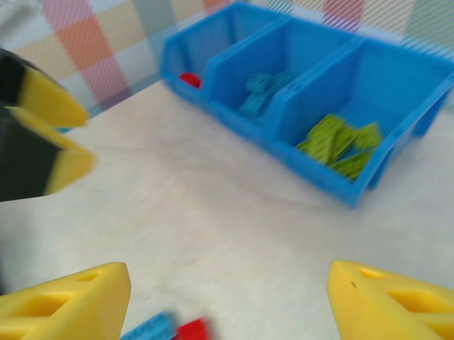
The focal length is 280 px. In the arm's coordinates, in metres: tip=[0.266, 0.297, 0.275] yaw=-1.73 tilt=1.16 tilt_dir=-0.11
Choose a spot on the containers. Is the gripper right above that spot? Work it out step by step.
Containers: at (299, 92)
Going straight down, the gripper lands: below the picture
Error right in the picture ~ 0.085 m
Error up in the picture ~ 0.302 m
Picture right, in the arm's axes = (cos(yaw), sin(yaw)) = (cos(-1.73), sin(-1.73)) = (-0.159, -0.987)
Picture up, in the arm's axes = (-sin(yaw), cos(yaw)) = (0.987, -0.159)
Move = error right * picture right + error up * picture up = 0.085 * (-0.159, -0.987) + 0.302 * (0.987, -0.159) = (0.285, -0.132) m
Target = tip + move = (0.266, 0.297) + (0.285, -0.132) = (0.551, 0.165) m
Distance to move = sqrt(0.285**2 + (-0.132)**2) = 0.314 m
Lined up (within 0.02 m)? 0.314 >= 0.02, so no
